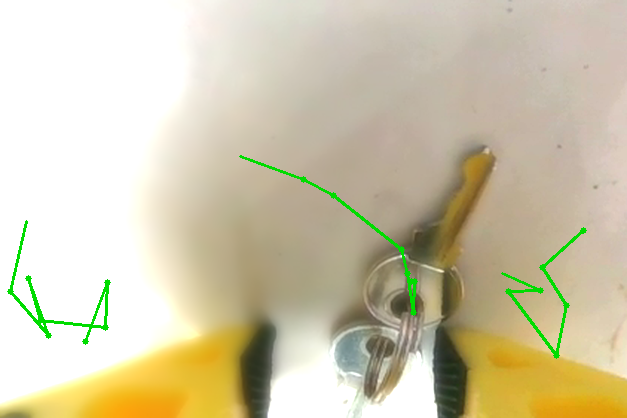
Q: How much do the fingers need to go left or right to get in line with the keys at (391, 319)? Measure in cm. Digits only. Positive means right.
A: +0.5
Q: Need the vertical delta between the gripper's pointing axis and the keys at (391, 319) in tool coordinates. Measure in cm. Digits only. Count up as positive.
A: +1.1
